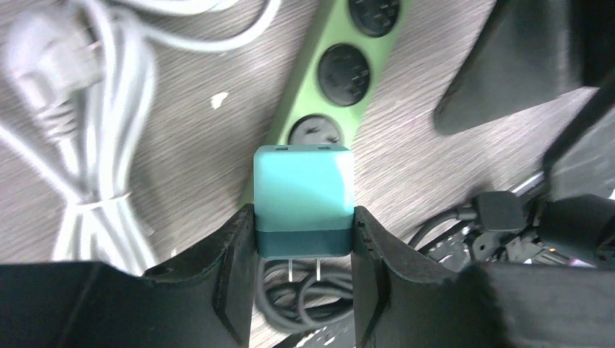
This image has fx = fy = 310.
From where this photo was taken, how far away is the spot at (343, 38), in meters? 0.181 m
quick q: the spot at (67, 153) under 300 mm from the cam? yes
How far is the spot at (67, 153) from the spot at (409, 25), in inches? 9.0 in
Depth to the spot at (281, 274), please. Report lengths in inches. 9.4 in
